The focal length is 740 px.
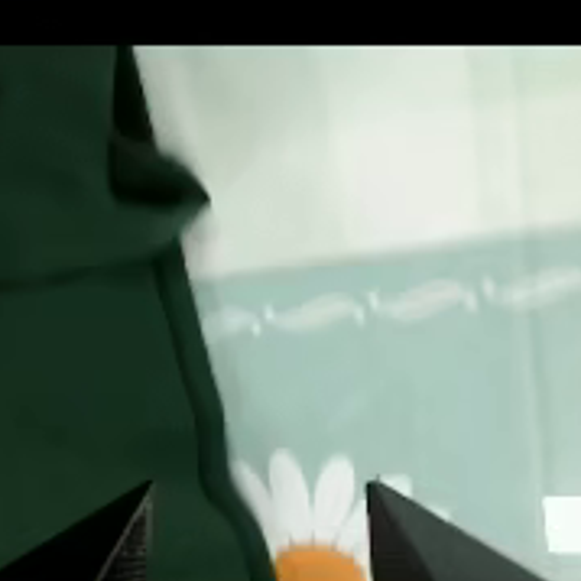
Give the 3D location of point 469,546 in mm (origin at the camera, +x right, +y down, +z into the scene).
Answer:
(36, 52, 149)

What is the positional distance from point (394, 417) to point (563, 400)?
0.060m

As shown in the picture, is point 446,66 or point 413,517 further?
point 446,66

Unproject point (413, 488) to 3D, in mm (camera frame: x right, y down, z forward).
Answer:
(49, 78, 289)

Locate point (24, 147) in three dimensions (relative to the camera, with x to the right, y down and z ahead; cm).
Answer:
(-9.3, -5.0, 26.2)

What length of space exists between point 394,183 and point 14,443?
0.189 meters

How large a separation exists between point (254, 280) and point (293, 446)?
2.74 inches

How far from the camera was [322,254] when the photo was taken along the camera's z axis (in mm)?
262

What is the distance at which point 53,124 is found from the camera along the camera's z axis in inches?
10.13

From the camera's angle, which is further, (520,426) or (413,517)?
(520,426)

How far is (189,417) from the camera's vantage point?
0.290m

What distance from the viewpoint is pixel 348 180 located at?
9.91 inches

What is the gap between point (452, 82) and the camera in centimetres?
23.7

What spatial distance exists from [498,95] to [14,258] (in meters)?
0.178

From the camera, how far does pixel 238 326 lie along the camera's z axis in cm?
27.5

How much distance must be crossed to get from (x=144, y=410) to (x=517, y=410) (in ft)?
0.467

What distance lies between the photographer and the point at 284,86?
0.243 metres

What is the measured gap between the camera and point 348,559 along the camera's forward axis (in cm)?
30.5

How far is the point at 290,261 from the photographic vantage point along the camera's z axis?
0.264 meters

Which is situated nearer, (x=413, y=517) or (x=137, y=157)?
(x=413, y=517)
